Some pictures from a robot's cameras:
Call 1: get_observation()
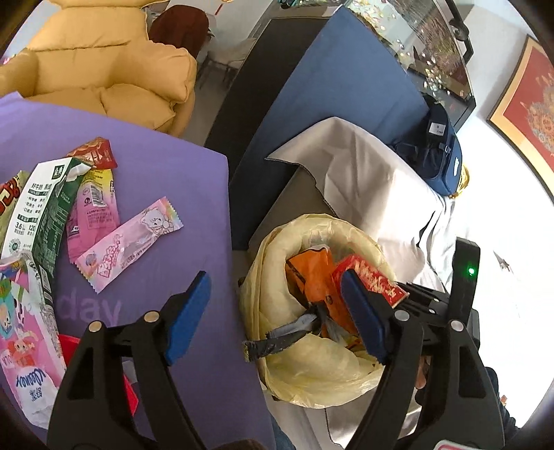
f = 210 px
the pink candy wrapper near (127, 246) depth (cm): 14.9
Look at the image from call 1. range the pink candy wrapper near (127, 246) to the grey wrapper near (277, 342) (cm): 14.4
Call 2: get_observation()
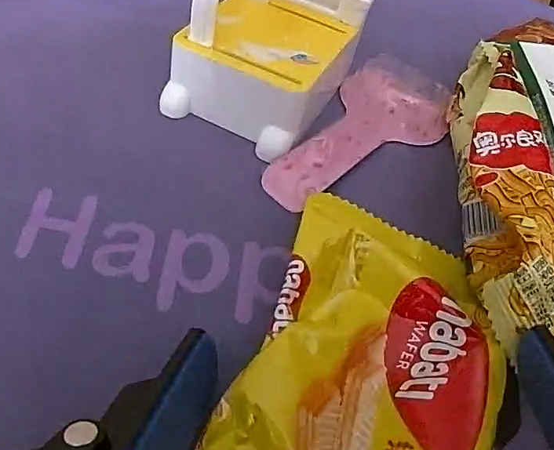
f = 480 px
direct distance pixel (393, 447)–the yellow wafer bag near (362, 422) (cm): 0.9
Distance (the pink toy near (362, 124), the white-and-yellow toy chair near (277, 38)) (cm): 5.0
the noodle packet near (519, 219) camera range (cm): 11.4
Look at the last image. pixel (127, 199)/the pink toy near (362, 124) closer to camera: pixel (127, 199)
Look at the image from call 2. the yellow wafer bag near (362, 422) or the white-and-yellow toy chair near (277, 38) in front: yellow wafer bag
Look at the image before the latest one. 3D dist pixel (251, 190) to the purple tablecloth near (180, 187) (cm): 41.8
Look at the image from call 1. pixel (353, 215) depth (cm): 43.5
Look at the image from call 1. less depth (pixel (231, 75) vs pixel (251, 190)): pixel (251, 190)
